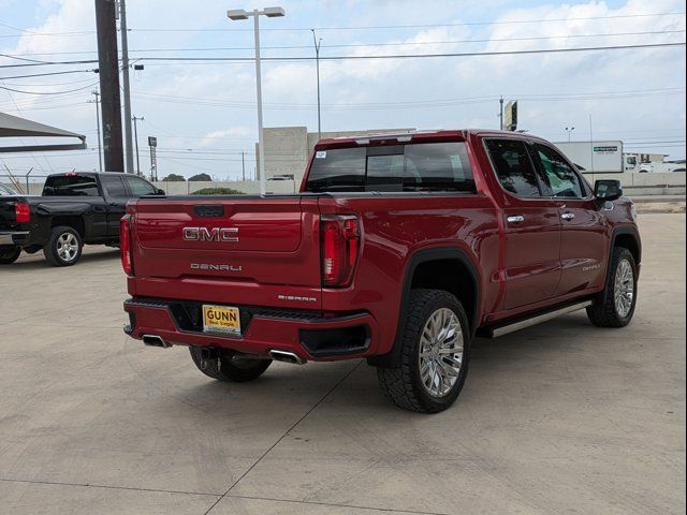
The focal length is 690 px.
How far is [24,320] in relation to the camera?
27.3 ft

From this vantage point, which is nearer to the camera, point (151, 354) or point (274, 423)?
point (274, 423)

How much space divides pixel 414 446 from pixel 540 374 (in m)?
1.87

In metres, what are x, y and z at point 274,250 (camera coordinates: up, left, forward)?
(0.04, 0.40, 3.99)

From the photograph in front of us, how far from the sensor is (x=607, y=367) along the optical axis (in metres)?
5.64

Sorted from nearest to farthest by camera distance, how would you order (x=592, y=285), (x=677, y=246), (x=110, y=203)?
(x=677, y=246), (x=592, y=285), (x=110, y=203)

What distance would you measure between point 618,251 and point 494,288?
2578 millimetres

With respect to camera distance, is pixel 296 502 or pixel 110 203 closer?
pixel 296 502

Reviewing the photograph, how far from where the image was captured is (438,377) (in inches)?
181

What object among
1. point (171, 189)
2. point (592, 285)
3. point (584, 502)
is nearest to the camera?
point (584, 502)

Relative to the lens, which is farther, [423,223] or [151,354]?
[151,354]

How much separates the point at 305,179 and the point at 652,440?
352cm

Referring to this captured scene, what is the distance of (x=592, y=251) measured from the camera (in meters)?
6.39

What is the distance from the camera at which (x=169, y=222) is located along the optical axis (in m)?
4.47

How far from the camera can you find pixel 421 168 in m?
5.52

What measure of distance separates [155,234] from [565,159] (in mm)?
3979

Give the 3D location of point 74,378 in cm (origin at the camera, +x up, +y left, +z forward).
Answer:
(-102, 227, 578)

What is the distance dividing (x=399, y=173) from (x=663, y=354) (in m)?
2.80

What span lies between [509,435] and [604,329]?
3.38 metres

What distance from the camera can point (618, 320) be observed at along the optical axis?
275 inches

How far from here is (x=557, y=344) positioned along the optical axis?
650 cm

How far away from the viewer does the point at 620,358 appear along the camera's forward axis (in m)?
5.88

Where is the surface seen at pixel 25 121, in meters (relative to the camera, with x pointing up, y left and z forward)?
(3.73, 8.75, 18.84)
